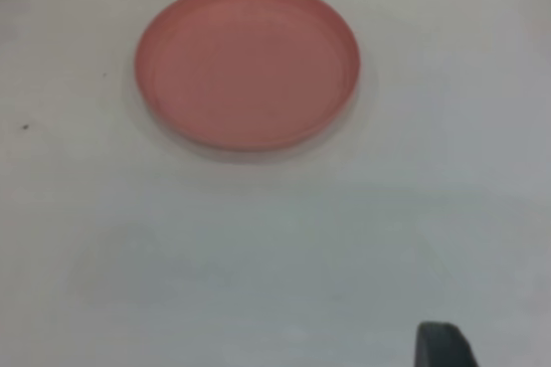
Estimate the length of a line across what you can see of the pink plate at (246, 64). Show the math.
Actual size ≈ 20.4 cm
Edge pixels: (136, 66), (359, 66)
Apparent size = 359 − 136 = 223 px
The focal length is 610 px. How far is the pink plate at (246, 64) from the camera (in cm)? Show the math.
Depth = focal length × actual size ÷ apparent size = 610 × 20.4 ÷ 223 = 55.8 cm
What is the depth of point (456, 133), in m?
0.53
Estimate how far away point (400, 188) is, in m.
0.50
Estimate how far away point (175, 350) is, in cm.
43.3
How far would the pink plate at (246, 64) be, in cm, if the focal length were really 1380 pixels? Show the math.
Depth = focal length × actual size ÷ apparent size = 1380 × 20.4 ÷ 223 = 126.2 cm
